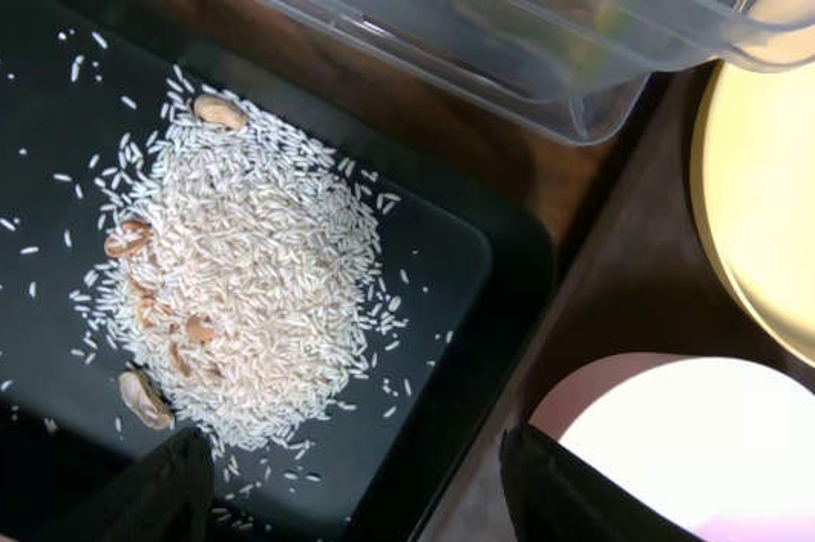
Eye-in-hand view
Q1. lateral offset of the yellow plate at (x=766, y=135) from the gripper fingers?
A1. 17.0 cm to the right

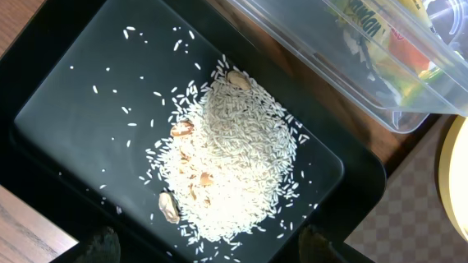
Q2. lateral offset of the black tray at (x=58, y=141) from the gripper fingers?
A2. 12.3 cm to the left

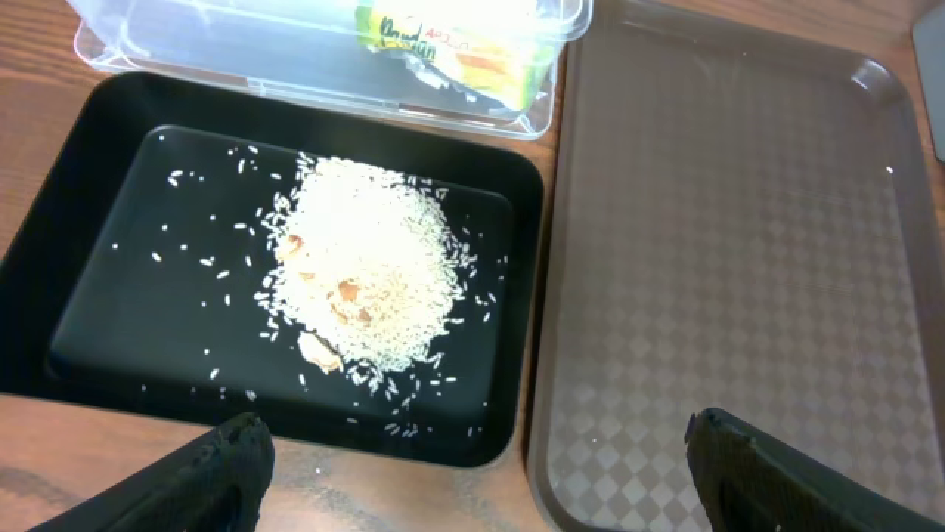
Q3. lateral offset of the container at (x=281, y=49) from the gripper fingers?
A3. 12.6 cm to the left

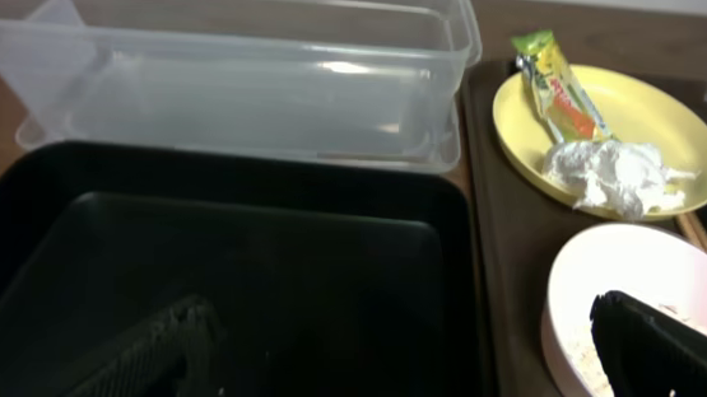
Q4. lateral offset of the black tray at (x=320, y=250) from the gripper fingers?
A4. 5.2 cm to the left

